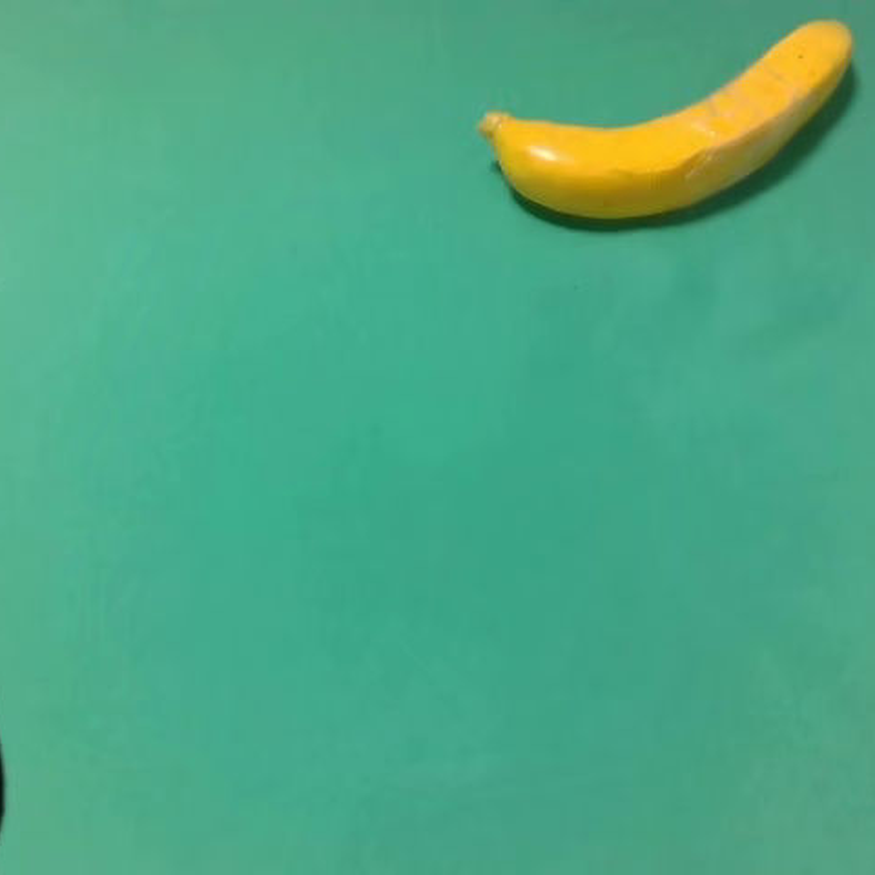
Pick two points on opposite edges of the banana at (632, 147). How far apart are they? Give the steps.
Actual span ≈ 15.3 cm
Endpoints: (510, 182), (834, 90)
Span in the image = √((834 - 510)² + (182 - 90)²) = 337 px
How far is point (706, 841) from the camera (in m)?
0.339
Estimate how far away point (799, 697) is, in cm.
36.2
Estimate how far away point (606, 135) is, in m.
0.456
